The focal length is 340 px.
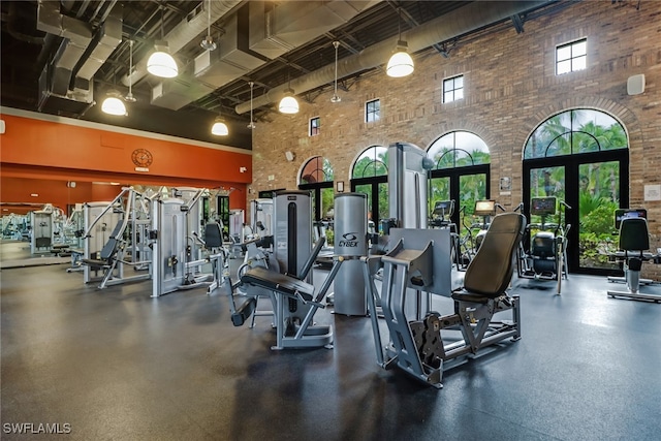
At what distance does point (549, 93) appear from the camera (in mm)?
7004

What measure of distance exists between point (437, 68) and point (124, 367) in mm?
8923

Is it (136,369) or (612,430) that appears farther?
(136,369)

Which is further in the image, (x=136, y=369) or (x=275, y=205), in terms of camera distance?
(x=275, y=205)

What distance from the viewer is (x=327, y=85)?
11.0m

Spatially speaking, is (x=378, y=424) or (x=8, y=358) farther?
(x=8, y=358)

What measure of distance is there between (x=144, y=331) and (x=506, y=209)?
23.8 ft

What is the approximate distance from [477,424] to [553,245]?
5.21 m

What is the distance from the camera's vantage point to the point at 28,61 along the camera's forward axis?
336 inches

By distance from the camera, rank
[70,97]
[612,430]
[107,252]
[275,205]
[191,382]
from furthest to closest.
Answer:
[70,97], [107,252], [275,205], [191,382], [612,430]

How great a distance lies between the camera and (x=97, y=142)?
9938 mm

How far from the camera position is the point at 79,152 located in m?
9.60

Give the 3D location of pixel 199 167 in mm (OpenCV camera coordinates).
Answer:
(-4711, -1899, 12242)

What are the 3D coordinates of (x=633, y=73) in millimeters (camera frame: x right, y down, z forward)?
(5521, -2671, 6184)

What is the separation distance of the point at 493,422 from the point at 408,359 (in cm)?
68

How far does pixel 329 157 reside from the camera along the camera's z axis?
1105cm

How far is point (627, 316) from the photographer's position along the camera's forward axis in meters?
4.10

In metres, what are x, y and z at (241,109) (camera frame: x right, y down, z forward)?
(-3.02, -3.74, 11.49)

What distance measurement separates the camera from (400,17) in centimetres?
671

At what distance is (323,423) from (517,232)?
86.9 inches

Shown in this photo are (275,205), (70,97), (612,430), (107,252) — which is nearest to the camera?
(612,430)

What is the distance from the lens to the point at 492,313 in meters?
3.04

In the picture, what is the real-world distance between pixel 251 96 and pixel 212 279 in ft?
21.9
